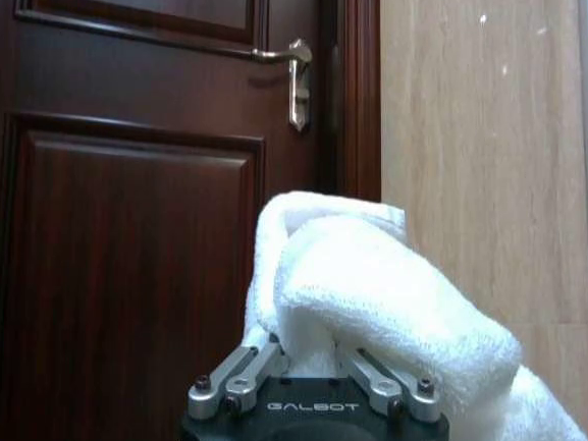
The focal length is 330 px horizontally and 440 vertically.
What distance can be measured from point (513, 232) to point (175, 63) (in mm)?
714

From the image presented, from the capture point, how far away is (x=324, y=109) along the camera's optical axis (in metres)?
0.665

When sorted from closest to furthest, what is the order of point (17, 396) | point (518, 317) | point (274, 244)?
point (274, 244), point (17, 396), point (518, 317)

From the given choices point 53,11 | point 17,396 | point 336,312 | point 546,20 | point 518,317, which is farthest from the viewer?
point 546,20

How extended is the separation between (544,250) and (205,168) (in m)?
0.700

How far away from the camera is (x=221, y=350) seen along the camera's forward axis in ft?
2.008

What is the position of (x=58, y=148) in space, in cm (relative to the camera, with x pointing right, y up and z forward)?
(-41.5, 9.6, 57.3)

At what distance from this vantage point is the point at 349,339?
0.509ft

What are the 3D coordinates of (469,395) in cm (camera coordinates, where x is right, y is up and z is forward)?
(7.5, -5.7, 14.3)

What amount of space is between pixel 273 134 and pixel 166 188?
22.2cm

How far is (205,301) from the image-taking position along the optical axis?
61.5cm

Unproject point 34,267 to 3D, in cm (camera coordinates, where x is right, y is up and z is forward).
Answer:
(-44.2, -6.0, 54.8)

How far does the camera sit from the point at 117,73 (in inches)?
23.99

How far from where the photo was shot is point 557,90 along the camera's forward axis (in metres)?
0.744

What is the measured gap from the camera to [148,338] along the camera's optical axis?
58.6 centimetres

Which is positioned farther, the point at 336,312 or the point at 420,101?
the point at 420,101

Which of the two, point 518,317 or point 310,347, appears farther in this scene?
point 518,317

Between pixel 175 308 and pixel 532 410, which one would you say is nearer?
pixel 532 410

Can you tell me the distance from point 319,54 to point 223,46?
0.195 m

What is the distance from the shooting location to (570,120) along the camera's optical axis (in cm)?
74.5

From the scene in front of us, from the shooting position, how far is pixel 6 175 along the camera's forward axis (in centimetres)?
54.8

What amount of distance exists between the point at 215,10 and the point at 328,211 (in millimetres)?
551

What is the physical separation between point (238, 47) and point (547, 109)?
66.5 centimetres
